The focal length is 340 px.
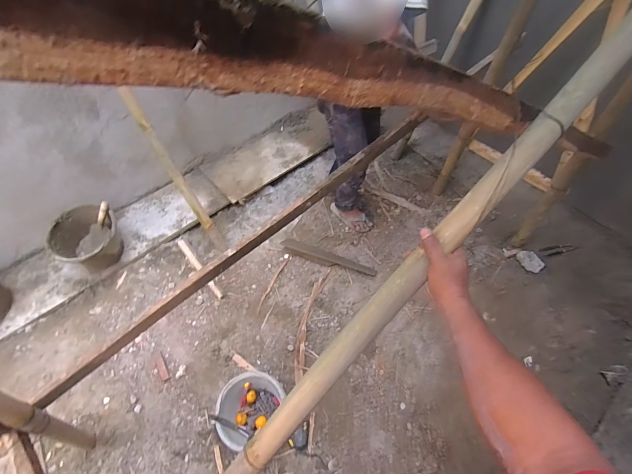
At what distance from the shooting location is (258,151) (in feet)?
6.745

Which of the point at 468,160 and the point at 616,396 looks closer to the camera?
the point at 616,396

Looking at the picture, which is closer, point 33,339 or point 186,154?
point 33,339

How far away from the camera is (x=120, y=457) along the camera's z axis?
123.5cm

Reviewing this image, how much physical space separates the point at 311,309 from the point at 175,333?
2.047 ft

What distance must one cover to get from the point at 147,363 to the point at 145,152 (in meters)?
1.035

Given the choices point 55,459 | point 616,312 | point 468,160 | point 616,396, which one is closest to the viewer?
point 55,459

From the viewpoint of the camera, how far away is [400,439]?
1.300 metres

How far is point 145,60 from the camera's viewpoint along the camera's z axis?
15.3cm

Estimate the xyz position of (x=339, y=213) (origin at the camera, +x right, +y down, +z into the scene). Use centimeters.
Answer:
(13.0, -13.0, 189.9)

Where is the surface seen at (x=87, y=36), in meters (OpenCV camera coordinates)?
(-0.091, -0.080, 0.134)

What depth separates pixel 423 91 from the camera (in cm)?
30.9

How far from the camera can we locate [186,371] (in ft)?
4.668

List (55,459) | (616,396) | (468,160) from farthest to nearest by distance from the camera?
1. (468,160)
2. (616,396)
3. (55,459)

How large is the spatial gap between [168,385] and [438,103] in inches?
58.01

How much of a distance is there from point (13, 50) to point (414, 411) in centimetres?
153.2

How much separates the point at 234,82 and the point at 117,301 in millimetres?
1697

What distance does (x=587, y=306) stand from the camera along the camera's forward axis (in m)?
1.575

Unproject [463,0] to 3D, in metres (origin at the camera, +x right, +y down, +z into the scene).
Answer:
(0.750, -1.202, 1.718)

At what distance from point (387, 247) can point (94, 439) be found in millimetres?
1494

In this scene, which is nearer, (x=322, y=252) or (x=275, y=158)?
(x=322, y=252)

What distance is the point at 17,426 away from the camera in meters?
0.880

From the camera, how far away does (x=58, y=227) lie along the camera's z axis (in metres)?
1.540
